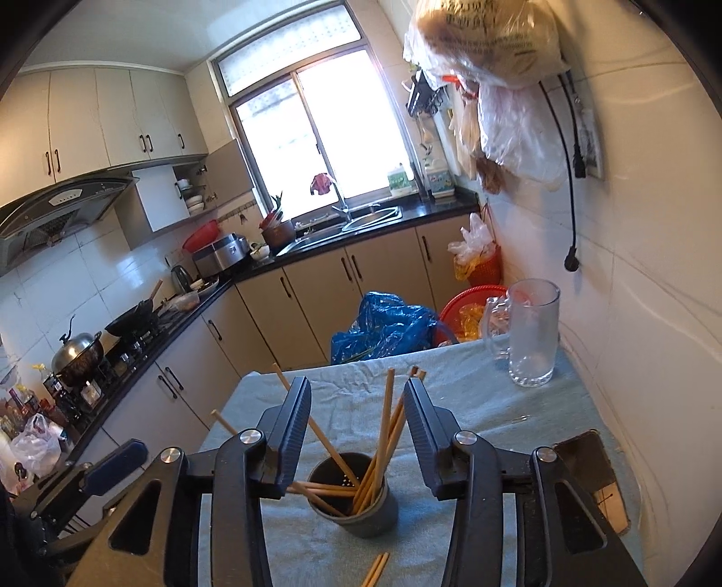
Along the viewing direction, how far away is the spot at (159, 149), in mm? 1179 millimetres
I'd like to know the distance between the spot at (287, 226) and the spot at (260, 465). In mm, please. 1870 millimetres
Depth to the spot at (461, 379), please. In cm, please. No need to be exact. 44 centimetres
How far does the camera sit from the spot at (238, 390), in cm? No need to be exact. 61 centimetres
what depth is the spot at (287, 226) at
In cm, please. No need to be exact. 178 centimetres
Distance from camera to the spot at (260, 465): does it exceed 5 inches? no
